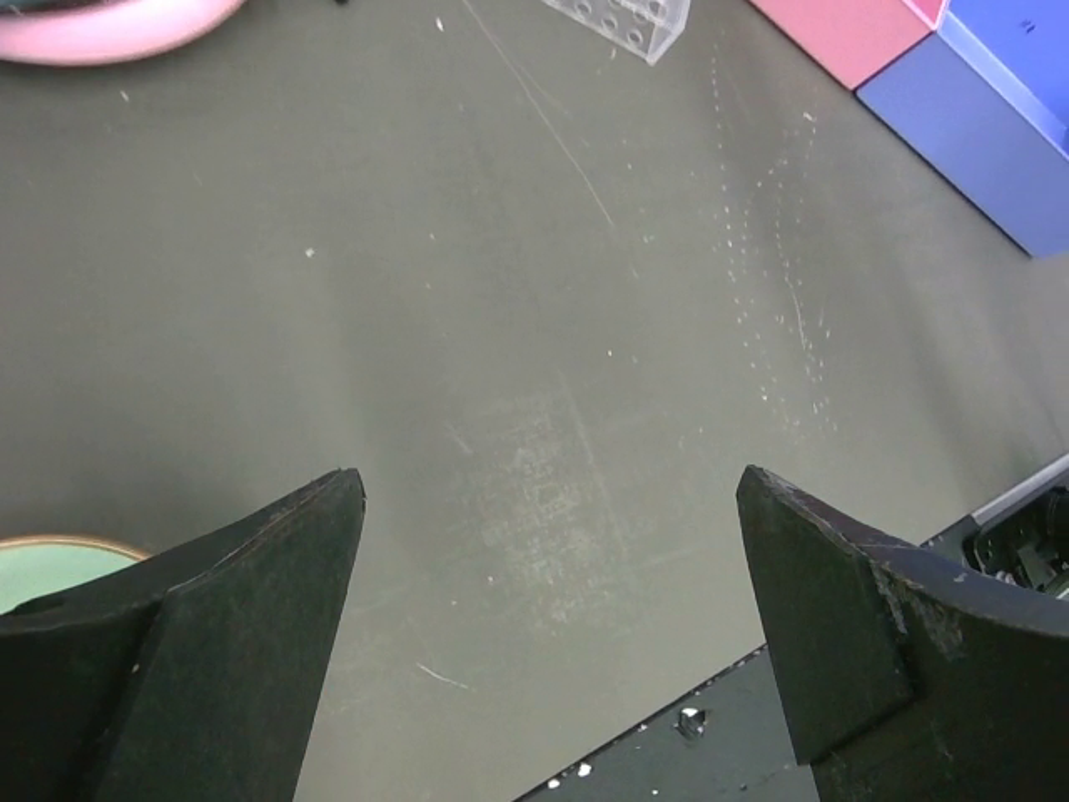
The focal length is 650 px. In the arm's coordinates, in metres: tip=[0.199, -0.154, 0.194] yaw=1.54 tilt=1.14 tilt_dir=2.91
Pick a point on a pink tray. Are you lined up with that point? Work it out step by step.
Pink tray: pixel (124, 29)
Where the gripper would land if lowered straight down: (401, 521)
Offset right in the picture ≈ -0.134 m
Offset up in the picture ≈ 0.198 m
Picture right, in the arm's axes = (cos(yaw), sin(yaw)) = (cos(1.54), sin(1.54)) = (0.031, 1.000)
Picture up, in the arm's axes = (-sin(yaw), cos(yaw)) = (-1.000, 0.031)
Move = offset right × picture right + offset up × picture up = -0.134 × (0.031, 1.000) + 0.198 × (-1.000, 0.031) = (-0.202, -0.128) m
New position = tip + move = (0.199, -0.154) + (-0.202, -0.128) = (-0.003, -0.282) m
Distance to move = √((-0.202)² + (-0.128)²) = 0.239 m
Lined up (within 0.02 m)? 0.239 ≥ 0.02, so no
